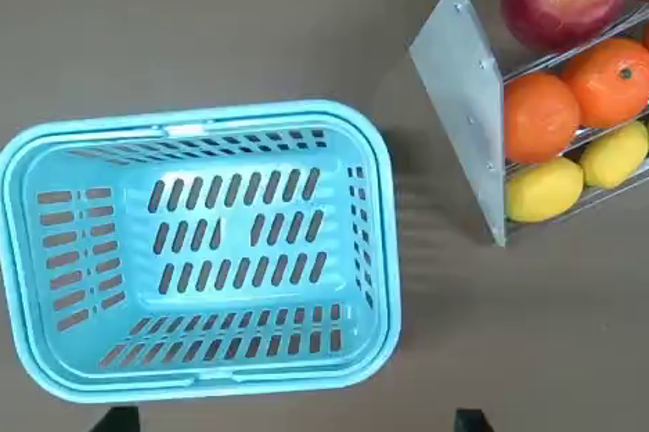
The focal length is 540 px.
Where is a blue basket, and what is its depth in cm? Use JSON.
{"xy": [193, 252], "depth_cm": 61.2}
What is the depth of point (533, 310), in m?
0.615
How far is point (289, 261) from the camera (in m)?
0.611
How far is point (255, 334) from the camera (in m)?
0.528
